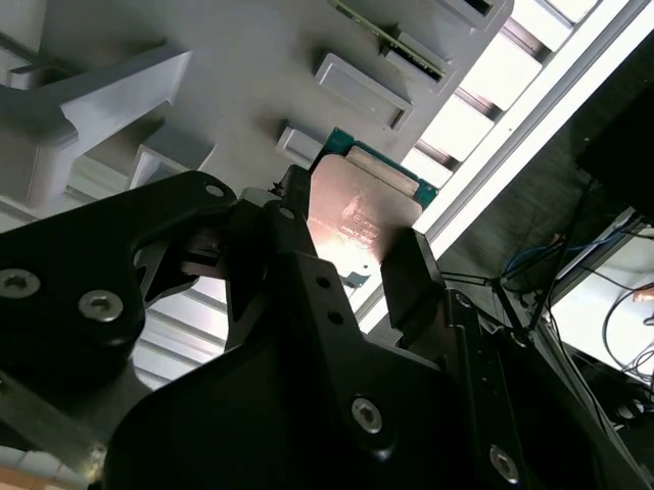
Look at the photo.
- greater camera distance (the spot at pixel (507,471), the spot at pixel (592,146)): spot at pixel (592,146)
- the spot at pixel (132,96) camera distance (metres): 0.185
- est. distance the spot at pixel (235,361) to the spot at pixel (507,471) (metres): 0.048
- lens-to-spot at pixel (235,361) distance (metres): 0.070
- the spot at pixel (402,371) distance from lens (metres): 0.082
